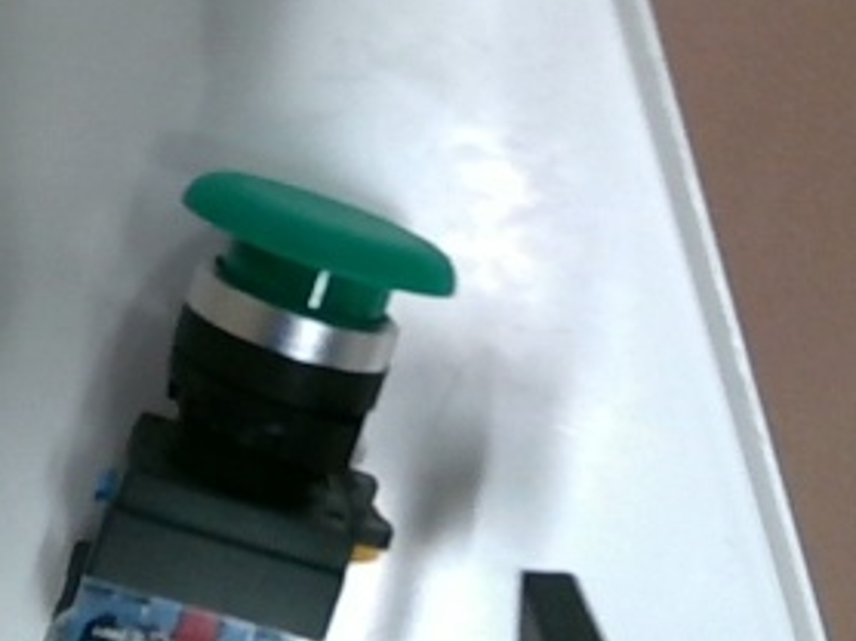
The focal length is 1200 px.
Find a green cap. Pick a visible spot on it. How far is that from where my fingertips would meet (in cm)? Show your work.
Where the fingertips would meet: at (243, 617), depth ≈ 16.4 cm
Green cap: at (309, 254), depth ≈ 15.6 cm
Forward = object depth − fingertip depth = 15.6 − 16.4 = -0.8 cm
Right of the fingertips ≈ 0.9 cm
Down from the fingertips ≈ -5.1 cm
Distance = √(forward² + right² + down²) = √((-0.8)² + 0.9² + (-5.1)²) = 5.2 cm
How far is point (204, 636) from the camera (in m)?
0.155
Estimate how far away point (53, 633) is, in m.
0.155
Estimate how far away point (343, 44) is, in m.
0.187
